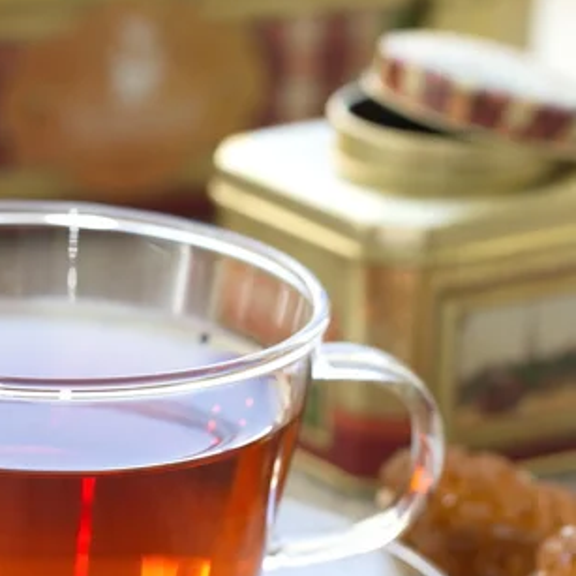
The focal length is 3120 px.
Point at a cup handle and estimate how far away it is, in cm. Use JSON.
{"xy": [421, 456], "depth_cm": 54.9}
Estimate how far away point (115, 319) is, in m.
0.573
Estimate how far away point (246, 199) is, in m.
0.665
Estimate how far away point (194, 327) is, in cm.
57.3
